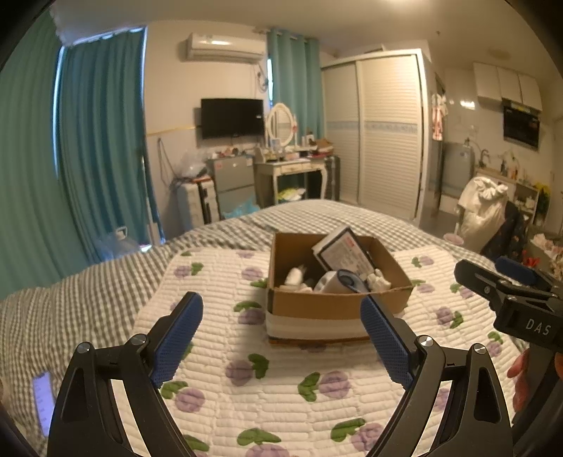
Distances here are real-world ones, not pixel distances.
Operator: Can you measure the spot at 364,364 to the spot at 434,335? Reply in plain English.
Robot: They're about 15.3 centimetres apart.
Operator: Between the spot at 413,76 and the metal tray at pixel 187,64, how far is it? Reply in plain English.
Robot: I can't spot any metal tray.
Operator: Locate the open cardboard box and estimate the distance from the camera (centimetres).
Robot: 326,303, 26.5 centimetres
